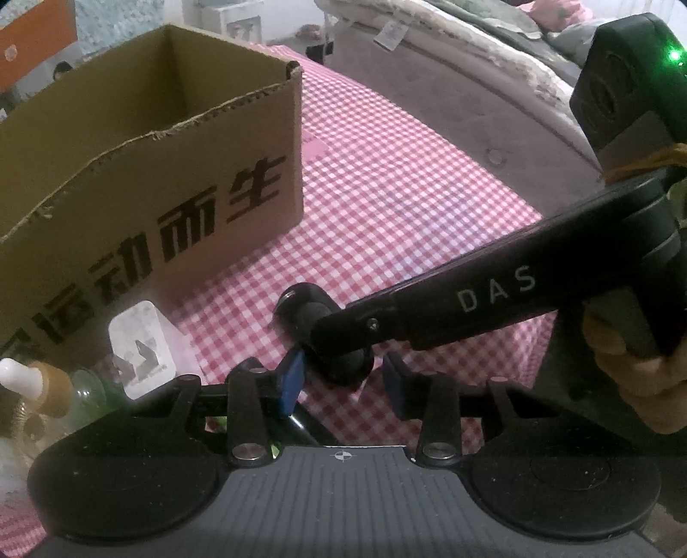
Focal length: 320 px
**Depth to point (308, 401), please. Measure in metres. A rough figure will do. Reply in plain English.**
From the lens, point (308, 401) is about 0.16m away.

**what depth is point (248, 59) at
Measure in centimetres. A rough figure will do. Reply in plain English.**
Along the camera's viewing axis, point (248, 59) is 14cm out.

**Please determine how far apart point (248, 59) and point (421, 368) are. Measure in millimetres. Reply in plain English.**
The distance separating point (248, 59) and point (421, 368) is roughly 198mm.

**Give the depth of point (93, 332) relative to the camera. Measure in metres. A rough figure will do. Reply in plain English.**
The camera sees point (93, 332) at a depth of 0.13m.

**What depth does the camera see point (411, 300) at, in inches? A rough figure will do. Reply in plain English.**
The estimated depth of point (411, 300) from the camera is 4in.

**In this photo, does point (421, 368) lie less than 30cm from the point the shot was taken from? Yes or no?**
yes

